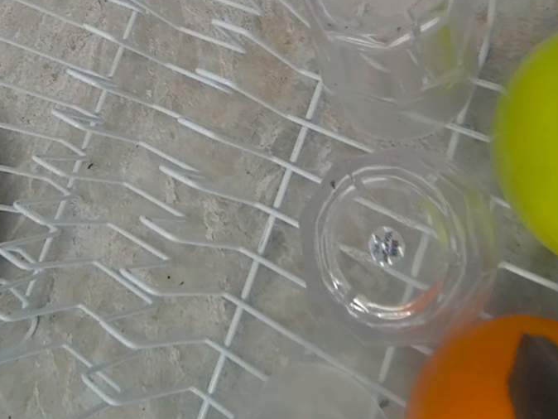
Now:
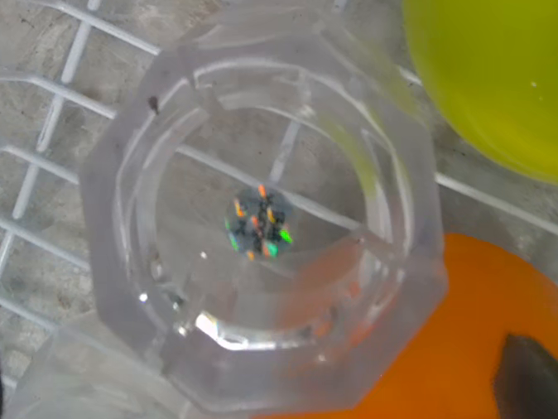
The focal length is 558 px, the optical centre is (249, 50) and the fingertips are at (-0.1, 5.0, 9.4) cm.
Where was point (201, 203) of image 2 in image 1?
[359, 233]
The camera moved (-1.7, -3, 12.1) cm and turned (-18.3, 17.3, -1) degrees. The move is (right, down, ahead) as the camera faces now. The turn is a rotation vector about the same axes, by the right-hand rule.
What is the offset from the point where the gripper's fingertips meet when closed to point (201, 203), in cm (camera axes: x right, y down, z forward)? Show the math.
In image 1: (359, 233)
Lens distortion: small
With the camera's turn undone = (359, 233) rotated by (18.3, -17.3, 1) degrees = (185, 47)
Shift in y = 47 - 203 = -156 px
Pixels from centre = 47 - 50 = -3 px
Depth = (focal length * move down - pixels from centre * move ahead) / shift = (558 * (-3) - (-3) * 12.1) / (-156) = (-1674 - (-36.3)) / (-156) = -1637.7 / (-156) = 10.5 cm
Right of the camera ~ -0.9 cm
Down from the camera ~ 2.7 cm
From the fingertips = (right, down, depth) - fingertips = (-0.9, 2.7, 10.5) - (-0.1, 5.0, 9.4) = (-0.8, -2.3, 1.1) cm
If I closed now, would that point be between the fingertips? no
